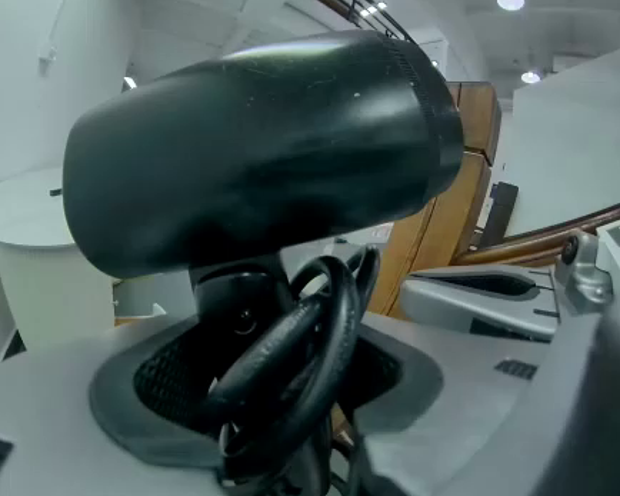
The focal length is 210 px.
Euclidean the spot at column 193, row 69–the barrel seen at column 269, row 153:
4.8 centimetres
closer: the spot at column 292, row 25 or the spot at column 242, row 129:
the spot at column 242, row 129
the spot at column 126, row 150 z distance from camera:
5.2 centimetres
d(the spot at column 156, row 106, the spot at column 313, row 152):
5.8 centimetres
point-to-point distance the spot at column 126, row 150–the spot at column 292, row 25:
262.8 centimetres
